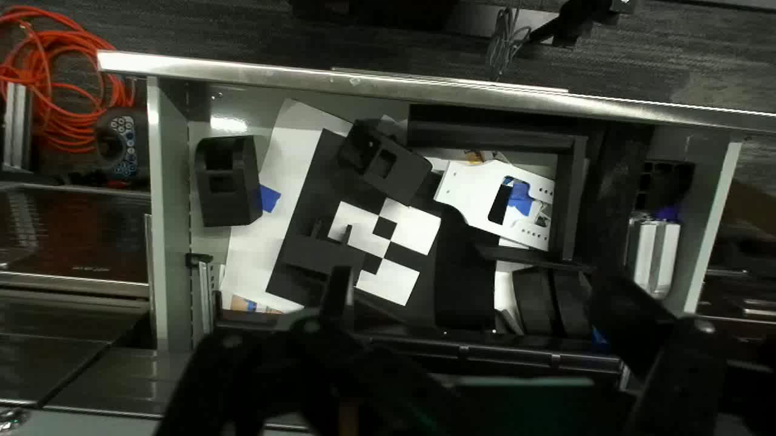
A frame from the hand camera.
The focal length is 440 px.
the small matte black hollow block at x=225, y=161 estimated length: 8 cm
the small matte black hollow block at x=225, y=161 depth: 41 cm
